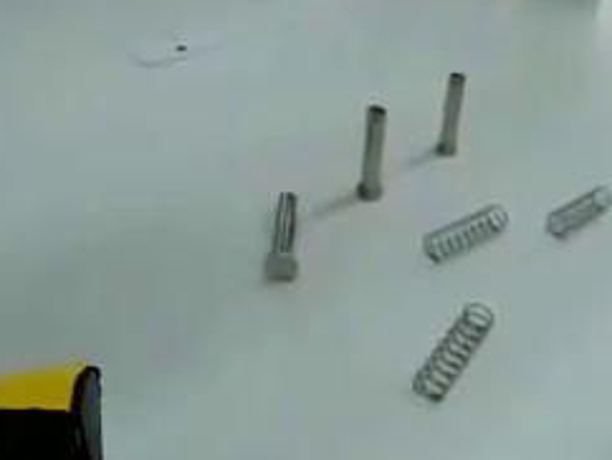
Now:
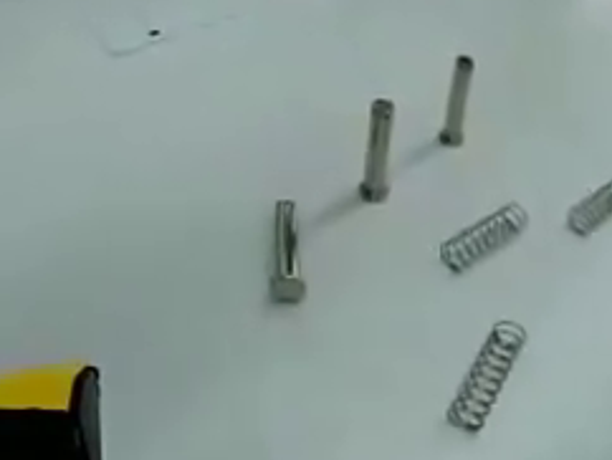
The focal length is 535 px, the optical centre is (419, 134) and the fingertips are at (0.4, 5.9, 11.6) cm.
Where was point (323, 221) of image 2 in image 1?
[321, 214]
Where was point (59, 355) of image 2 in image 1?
[62, 346]
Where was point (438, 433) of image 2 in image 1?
[404, 399]
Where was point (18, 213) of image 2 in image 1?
[44, 202]
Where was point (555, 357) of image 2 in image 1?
[527, 345]
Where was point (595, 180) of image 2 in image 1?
[578, 189]
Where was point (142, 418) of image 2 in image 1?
[143, 387]
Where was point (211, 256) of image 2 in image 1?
[216, 241]
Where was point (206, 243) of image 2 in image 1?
[213, 231]
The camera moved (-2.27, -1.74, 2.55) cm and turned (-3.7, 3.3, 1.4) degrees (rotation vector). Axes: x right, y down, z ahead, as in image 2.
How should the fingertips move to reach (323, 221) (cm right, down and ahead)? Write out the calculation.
In image 1: (321, 214)
Lens distortion: small
Without the rotation = (321, 214) rotated by (3.7, -3.3, -1.4) degrees = (291, 182)
Disparity in y = 182 - 221 = -39 px
Pixels from centre = 182 - 134 = 48 px
Depth = (focal length * move down - pixels from centre * move ahead) / disparity = (535 * (-1.74) - 48 * 2.55) / (-39) = (-930.9 - 122.4) / (-39) = -1053.3 / (-39) = 27.0 cm
Right of the camera = (x - centre x) * depth / focal length = (323 - 419) * 27.0 / 535 = -4.8 cm
Down from the camera = (y - centre y) * depth / focal length = (221 - 134) * 27.0 / 535 = 4.4 cm
From the fingertips = (right, down, depth) - fingertips = (-4.8, 4.4, 27.0) - (0.4, 5.9, 11.6) = (-5.2, -1.5, 15.4) cm
Is that point where the fingertips would close? no
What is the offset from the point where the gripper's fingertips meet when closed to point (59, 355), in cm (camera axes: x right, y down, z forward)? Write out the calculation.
In image 1: (62, 346)
Lens distortion: too large to triangulate
Depth ~ 18.2 cm
Right of the camera ~ -15.9 cm
Down from the camera ~ 9.7 cm
From the fingertips = (right, down, depth) - fingertips = (-15.9, 9.7, 18.2) - (0.4, 5.9, 11.6) = (-16.3, 3.8, 6.6) cm
Is that point where the fingertips would close? no
